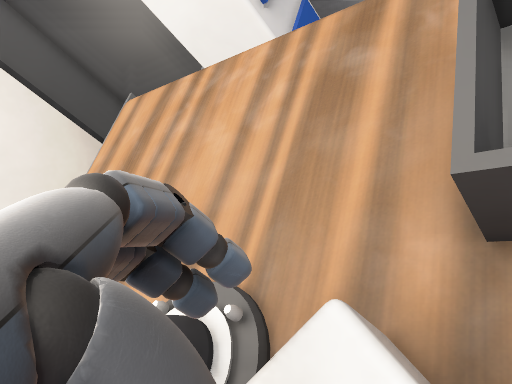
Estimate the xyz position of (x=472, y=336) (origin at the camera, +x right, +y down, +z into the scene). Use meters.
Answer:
(0.089, 0.059, 0.177)

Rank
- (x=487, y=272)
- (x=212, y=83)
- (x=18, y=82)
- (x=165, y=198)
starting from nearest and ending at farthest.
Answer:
1. (x=165, y=198)
2. (x=487, y=272)
3. (x=212, y=83)
4. (x=18, y=82)

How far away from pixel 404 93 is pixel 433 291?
13.5 cm

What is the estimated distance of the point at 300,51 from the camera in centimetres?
38.0

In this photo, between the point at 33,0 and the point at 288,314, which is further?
the point at 33,0

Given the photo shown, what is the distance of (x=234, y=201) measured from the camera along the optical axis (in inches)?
12.59

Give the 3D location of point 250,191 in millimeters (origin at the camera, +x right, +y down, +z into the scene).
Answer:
(-4, 0, 315)

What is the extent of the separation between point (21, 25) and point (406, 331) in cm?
185.2

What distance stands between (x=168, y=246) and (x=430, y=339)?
12.0cm

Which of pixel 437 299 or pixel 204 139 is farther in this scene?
pixel 204 139

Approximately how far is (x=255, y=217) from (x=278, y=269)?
49 millimetres

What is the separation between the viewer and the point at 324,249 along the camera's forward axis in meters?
0.246

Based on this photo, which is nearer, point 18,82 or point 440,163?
point 440,163

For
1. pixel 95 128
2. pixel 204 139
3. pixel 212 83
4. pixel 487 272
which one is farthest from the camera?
pixel 95 128

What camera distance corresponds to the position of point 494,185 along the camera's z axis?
0.159m

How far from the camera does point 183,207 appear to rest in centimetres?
15.3

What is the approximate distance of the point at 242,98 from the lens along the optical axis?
0.396 meters

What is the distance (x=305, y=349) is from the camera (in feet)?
0.533

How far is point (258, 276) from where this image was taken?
0.870ft

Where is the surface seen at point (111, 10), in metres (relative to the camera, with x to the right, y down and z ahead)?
(-0.500, -0.627, 1.492)

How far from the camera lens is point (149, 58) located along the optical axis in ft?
5.408

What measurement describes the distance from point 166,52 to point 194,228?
1.567m

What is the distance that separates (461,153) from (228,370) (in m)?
0.154
